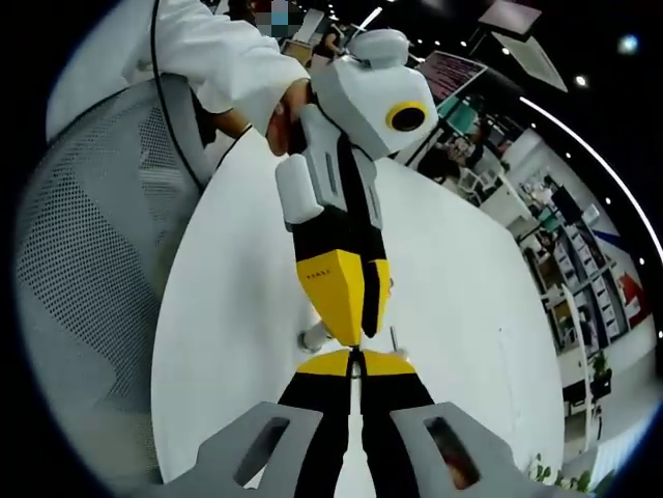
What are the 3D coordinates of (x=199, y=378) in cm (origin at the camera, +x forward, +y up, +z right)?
(13.9, -10.7, -12.6)

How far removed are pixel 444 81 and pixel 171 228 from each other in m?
0.77

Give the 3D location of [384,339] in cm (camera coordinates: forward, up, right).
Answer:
(24.9, -10.2, 4.8)

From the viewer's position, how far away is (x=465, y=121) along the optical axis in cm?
138.0

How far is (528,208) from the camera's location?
118.03 inches

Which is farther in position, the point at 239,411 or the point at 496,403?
the point at 496,403

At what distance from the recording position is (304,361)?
19.5 centimetres

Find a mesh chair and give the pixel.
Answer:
[92, 260]

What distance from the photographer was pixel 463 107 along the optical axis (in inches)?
51.73

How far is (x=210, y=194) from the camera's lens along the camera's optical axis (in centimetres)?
24.7

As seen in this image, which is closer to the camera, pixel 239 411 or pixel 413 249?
pixel 239 411

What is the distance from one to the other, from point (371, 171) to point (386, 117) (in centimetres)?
5.1

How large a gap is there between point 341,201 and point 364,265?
41mm

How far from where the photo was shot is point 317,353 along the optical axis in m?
0.20

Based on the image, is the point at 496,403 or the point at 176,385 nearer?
the point at 176,385

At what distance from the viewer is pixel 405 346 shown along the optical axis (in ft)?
0.84

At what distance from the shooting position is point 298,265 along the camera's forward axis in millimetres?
106

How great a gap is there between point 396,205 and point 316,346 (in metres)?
0.33
